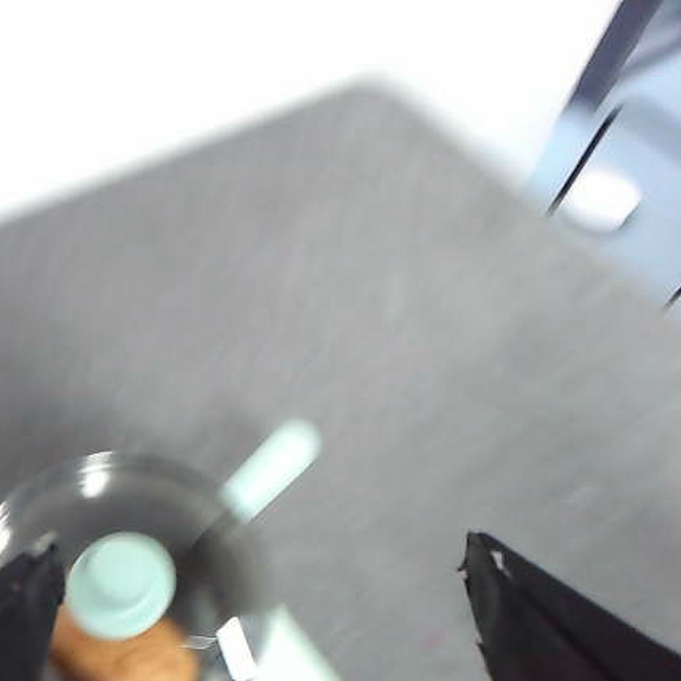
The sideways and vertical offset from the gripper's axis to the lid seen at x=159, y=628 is 53 mm left and 168 mm down.
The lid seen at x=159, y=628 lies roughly 259 mm from the fingertips.
